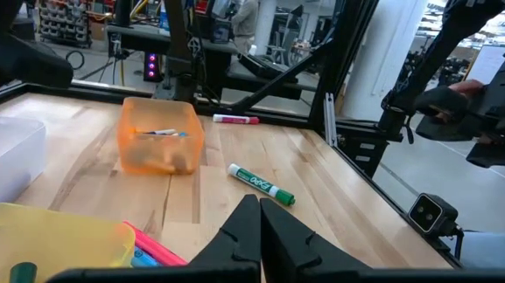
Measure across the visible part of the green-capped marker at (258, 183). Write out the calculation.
Real size: about 12.1 cm
Edge pixels: (228, 167), (294, 202)
Size in pixels = sqrt((294 - 228)^2 + (202 - 167)^2) = 75 px
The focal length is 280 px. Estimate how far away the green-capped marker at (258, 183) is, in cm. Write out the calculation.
Depth = focal length * real size / size in pixels = 280 * 12.1 / 75 = 45.2 cm
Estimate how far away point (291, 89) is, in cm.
90.7
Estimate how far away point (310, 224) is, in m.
0.39
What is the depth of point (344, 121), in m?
0.85
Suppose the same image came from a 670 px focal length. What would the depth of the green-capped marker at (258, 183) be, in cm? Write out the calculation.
Depth = focal length * real size / size in pixels = 670 * 12.1 / 75 = 108.1 cm
